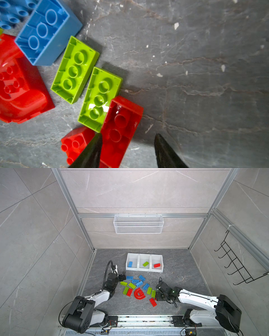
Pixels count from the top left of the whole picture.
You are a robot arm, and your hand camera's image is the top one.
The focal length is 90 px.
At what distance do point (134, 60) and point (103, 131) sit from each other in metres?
0.076

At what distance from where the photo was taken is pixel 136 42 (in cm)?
10.1

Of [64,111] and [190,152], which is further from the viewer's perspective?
[64,111]

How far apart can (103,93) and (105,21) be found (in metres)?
0.076

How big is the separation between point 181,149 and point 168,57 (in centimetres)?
9.8

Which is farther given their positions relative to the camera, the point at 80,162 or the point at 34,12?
the point at 34,12

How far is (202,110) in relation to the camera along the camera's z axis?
9.8cm

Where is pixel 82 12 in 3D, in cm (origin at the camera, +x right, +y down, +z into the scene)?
(-5.3, -7.6, 10.7)

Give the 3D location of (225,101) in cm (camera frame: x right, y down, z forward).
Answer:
(9.7, 1.6, 9.4)

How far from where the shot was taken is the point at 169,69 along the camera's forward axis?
0.324ft

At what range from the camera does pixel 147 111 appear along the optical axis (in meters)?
0.109

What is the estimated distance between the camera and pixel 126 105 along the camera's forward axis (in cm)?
9.1

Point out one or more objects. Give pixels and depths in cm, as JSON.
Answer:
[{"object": "lime green brick", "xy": [100, 97], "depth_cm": 10.6}, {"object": "red arch", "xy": [19, 89], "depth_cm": 11.2}, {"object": "red brick", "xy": [120, 127], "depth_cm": 9.0}]

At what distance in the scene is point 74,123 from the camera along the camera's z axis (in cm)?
12.8

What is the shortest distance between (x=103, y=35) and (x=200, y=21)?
9.8cm

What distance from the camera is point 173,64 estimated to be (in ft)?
0.320

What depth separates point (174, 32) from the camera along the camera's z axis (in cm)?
9.4

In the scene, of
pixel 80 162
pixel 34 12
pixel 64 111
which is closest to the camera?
pixel 80 162
